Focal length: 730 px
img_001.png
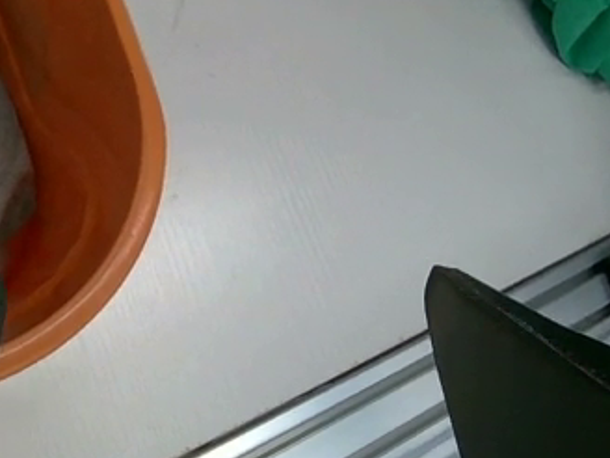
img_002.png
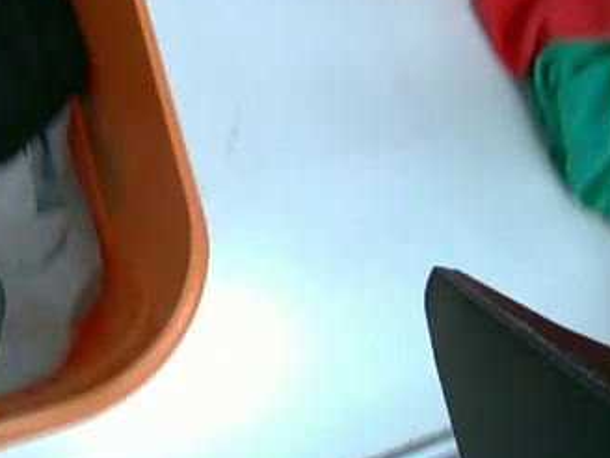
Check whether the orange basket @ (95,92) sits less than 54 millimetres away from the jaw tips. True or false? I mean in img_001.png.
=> false
